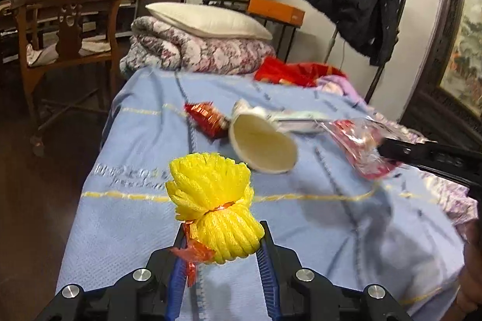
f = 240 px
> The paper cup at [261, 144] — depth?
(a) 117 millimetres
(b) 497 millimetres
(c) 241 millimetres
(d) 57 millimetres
c
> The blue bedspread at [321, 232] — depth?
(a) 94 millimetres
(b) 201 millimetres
b
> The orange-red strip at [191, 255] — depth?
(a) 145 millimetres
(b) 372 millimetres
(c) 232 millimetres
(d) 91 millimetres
d
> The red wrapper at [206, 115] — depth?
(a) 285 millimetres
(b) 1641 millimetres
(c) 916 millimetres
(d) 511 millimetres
a
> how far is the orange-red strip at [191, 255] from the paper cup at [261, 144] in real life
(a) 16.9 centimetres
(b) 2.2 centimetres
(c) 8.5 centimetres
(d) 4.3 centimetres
a
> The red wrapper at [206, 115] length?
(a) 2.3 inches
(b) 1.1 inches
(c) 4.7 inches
a
